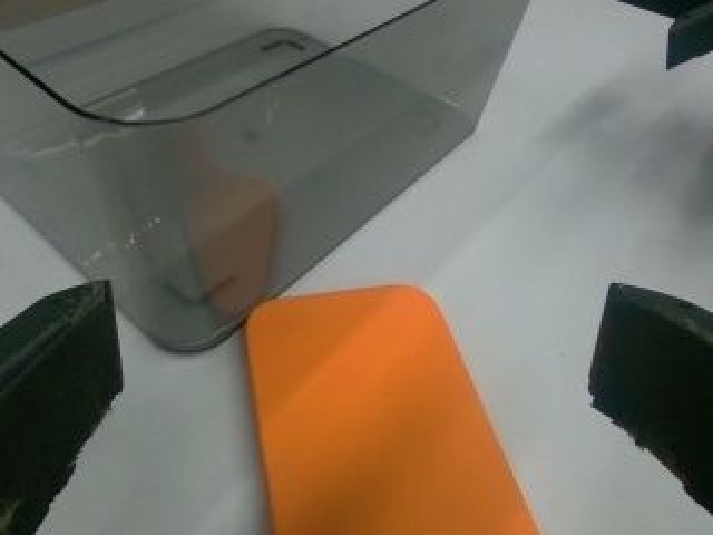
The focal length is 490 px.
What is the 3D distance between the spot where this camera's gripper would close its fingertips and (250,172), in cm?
4.9

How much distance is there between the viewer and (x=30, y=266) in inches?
7.24

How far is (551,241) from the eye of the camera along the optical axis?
24.0 centimetres

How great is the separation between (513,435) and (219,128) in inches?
5.57

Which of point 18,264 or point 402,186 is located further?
point 402,186

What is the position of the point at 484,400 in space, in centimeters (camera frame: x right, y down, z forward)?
(4.6, 4.9, 18.2)

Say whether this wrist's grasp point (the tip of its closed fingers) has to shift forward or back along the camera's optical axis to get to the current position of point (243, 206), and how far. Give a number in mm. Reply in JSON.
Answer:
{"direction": "forward", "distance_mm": 27}

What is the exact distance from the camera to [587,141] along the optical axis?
0.988ft

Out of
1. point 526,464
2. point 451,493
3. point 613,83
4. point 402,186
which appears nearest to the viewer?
point 451,493

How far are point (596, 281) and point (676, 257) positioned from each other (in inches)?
2.01

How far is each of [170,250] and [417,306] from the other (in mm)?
97

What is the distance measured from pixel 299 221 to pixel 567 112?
225mm

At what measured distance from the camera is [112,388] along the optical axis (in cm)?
7.8

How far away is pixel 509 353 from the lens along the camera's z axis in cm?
19.6

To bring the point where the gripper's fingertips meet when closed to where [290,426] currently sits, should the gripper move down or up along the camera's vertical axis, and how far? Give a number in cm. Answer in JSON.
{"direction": "down", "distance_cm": 4.3}

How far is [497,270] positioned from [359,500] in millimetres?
122

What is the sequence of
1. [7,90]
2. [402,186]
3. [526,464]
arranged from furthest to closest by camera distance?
1. [402,186]
2. [526,464]
3. [7,90]

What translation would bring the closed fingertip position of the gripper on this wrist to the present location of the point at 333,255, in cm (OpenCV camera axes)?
(-1.0, -1.3, 10.0)

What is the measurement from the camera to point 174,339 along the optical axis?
166 mm

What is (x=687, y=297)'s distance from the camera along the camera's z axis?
0.757ft

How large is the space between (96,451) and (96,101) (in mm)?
197

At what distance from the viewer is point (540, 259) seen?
231 millimetres

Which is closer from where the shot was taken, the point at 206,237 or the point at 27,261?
the point at 206,237

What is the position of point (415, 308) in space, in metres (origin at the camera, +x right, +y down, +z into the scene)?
(0.022, 0.016, 0.188)

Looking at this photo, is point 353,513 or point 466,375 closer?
point 353,513

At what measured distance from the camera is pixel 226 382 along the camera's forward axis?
0.553ft

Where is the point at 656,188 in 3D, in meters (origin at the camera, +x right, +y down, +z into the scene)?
(0.164, -0.044, 0.280)
